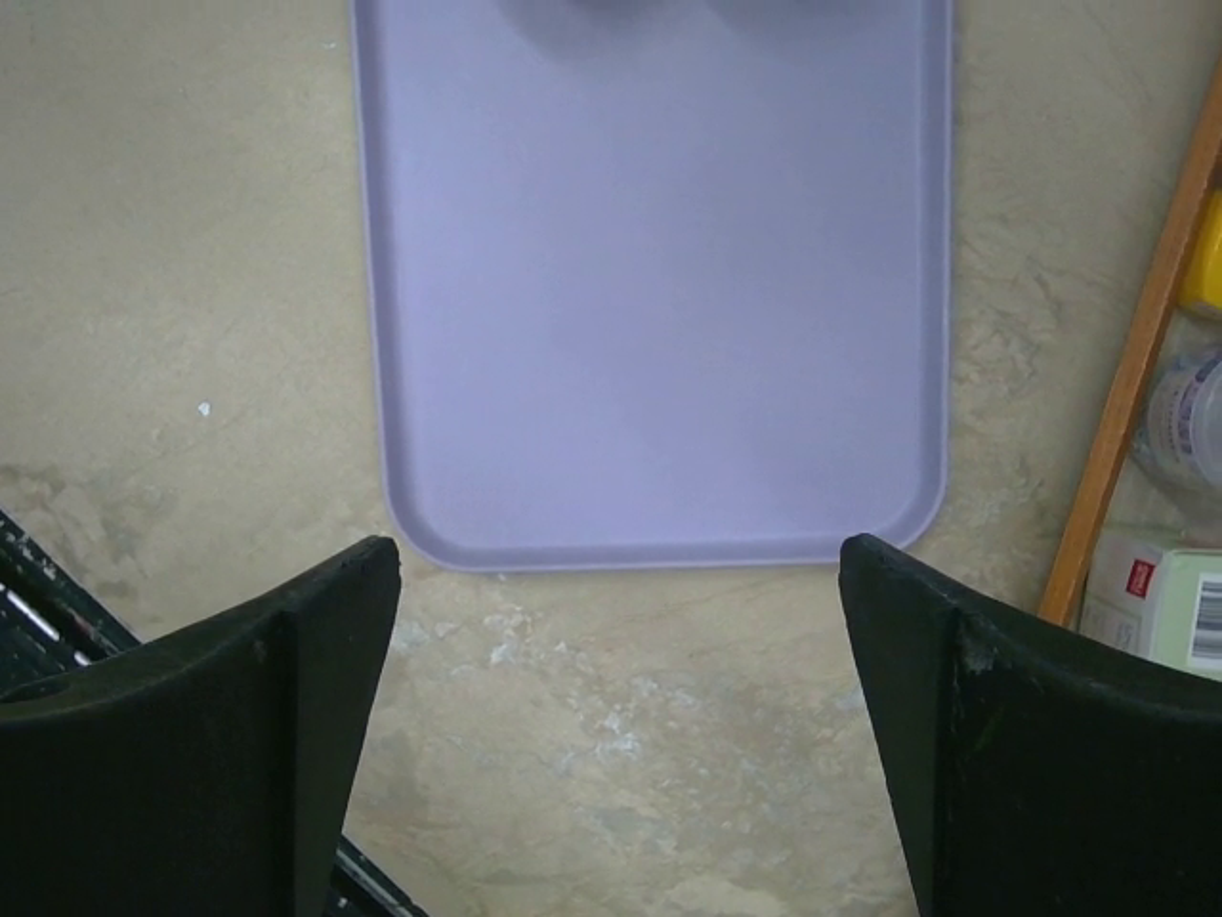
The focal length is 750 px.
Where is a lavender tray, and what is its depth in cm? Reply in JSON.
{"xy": [659, 218], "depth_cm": 29.2}
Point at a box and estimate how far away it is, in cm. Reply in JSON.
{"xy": [1152, 602], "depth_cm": 25.3}
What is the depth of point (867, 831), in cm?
32.3
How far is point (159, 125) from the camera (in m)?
0.296
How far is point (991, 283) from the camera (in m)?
0.293
